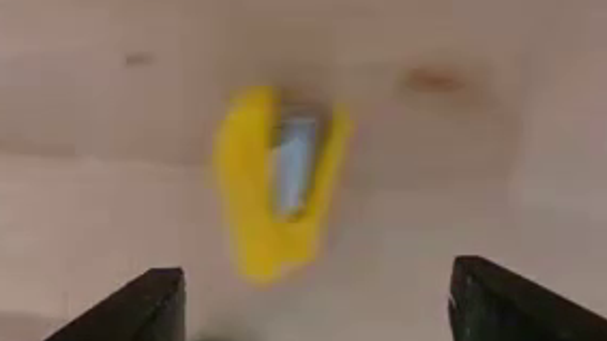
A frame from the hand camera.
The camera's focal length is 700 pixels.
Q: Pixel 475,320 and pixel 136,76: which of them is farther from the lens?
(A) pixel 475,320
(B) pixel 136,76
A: (B)
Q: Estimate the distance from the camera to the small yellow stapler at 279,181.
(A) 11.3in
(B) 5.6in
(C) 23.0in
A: (B)
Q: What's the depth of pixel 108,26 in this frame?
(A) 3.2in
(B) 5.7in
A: (B)
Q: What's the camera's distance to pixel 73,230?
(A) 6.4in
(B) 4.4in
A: (A)
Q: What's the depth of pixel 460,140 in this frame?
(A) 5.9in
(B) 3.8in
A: (A)
